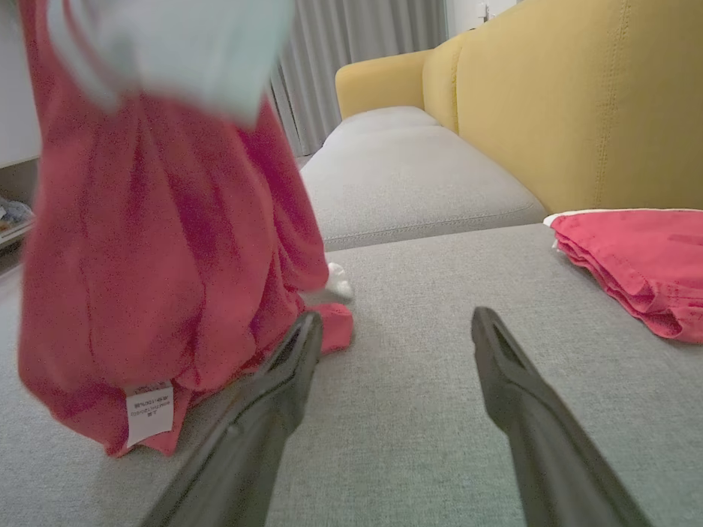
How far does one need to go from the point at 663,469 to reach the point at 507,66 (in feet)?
2.876

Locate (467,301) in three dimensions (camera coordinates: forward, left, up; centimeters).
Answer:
(29.0, -9.4, -3.1)

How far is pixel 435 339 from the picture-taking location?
0.842 feet

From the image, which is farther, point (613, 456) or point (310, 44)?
point (310, 44)

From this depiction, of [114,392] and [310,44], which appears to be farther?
[310,44]

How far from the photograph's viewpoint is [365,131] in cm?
160.0

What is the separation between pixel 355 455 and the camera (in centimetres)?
19.1

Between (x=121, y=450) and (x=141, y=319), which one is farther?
(x=121, y=450)

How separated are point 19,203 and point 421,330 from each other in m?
2.933

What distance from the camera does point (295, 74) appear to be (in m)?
3.457

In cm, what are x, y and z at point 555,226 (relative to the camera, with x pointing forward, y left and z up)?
(32.5, -18.7, 3.5)

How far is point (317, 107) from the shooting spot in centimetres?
355.5

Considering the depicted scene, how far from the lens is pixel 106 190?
17.1cm

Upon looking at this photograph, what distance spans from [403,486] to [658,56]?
0.582 meters

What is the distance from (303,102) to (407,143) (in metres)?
2.726

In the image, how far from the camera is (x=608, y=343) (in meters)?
0.222

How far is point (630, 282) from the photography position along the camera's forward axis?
0.806 feet

